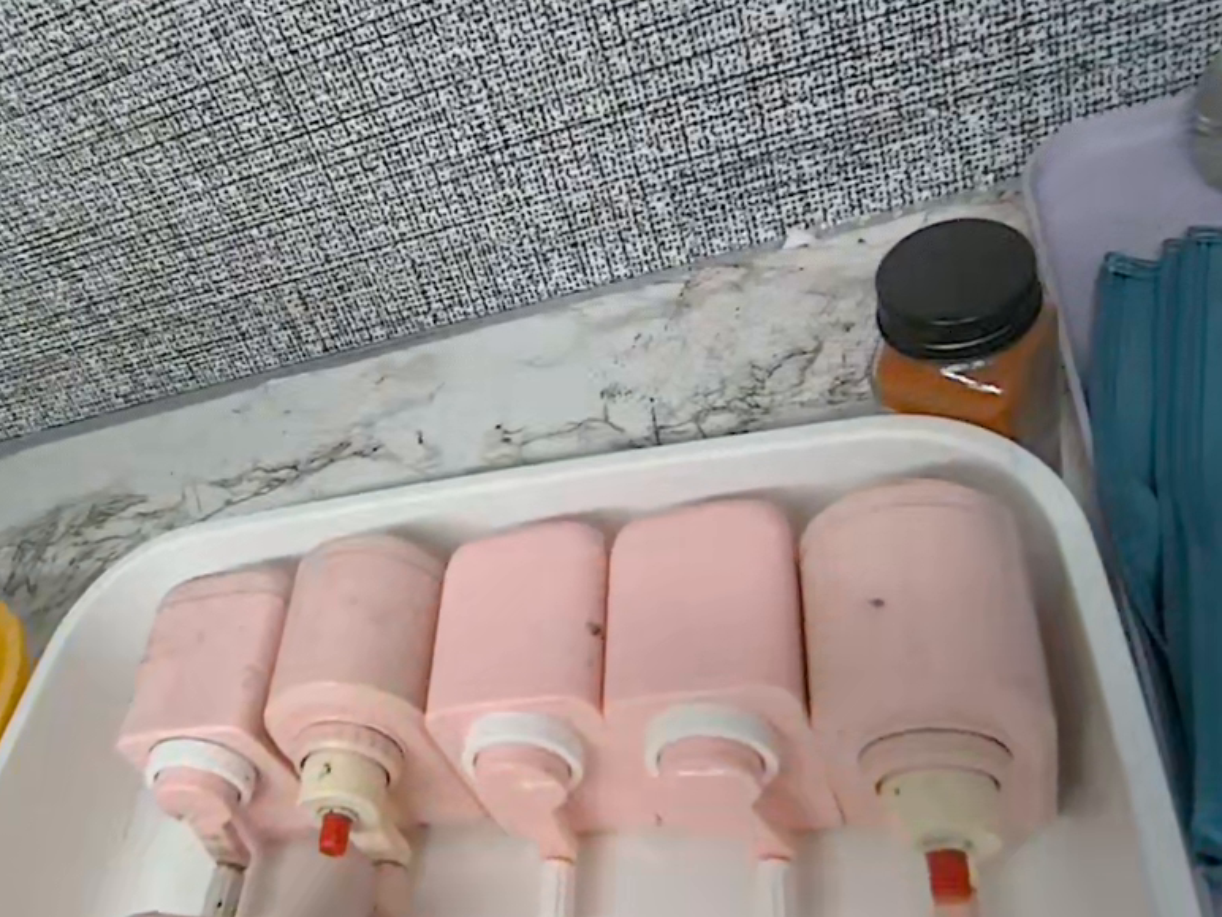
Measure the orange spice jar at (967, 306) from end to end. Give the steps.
Actual span ~ 5.5 cm
Endpoints: (965, 420), (969, 218)
Span in the image = sqrt((969 - 965)**2 + (420 - 218)**2) = 202 px
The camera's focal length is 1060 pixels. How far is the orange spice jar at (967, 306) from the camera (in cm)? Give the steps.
Depth = focal length * actual span / span in the image = 1060 * 5.5 / 202 = 28.9 cm
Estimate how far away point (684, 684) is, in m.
0.283
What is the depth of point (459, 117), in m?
0.534
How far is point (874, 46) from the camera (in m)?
0.479
